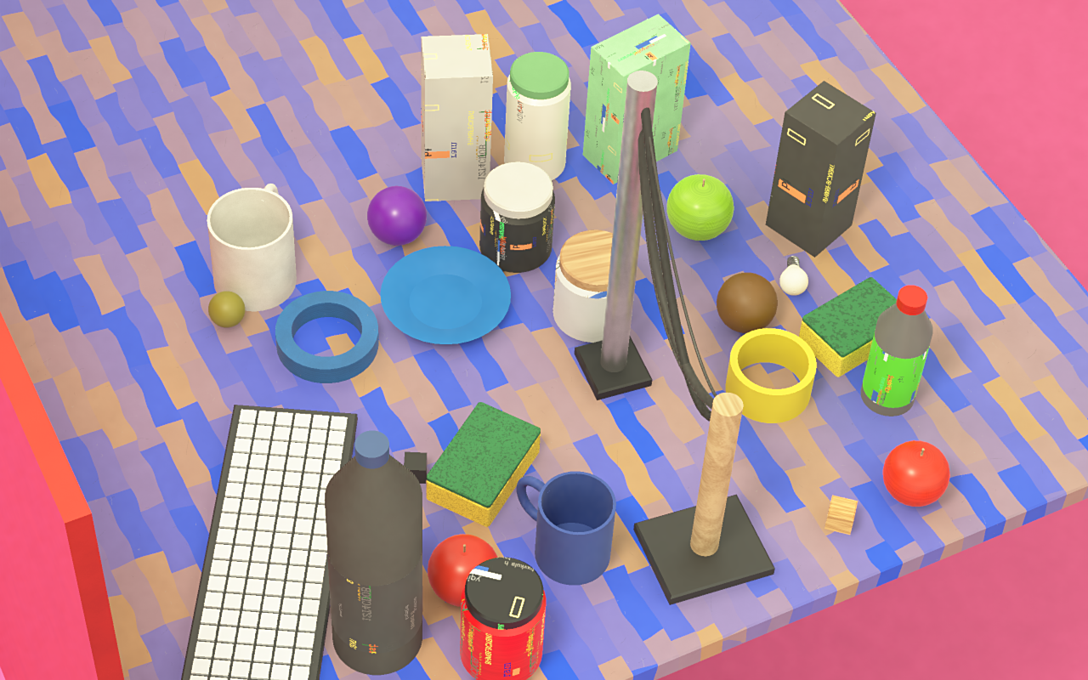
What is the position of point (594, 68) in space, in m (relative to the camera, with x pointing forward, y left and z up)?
(2.503, -0.057, 0.304)

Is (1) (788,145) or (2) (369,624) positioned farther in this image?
(1) (788,145)

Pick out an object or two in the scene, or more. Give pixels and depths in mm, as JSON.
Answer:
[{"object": "ball", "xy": [226, 308], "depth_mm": 2400}]

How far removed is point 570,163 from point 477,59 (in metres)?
0.227

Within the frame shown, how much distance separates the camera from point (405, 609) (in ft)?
6.852

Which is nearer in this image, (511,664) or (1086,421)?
(511,664)

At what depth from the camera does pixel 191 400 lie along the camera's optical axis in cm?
236.3

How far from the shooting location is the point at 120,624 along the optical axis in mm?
2182

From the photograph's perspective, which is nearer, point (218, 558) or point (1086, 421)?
point (218, 558)

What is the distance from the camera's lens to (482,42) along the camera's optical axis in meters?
2.452

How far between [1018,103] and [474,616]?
6.445 ft

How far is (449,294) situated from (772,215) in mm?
382

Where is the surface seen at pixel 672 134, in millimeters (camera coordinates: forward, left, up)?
(2600, -150, 239)

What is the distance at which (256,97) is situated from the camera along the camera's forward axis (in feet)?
8.724

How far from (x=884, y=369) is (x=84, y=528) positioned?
102.2 cm

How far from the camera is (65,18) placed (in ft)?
8.968

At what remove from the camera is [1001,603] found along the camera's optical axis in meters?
3.083

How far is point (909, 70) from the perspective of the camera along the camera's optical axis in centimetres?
376.5
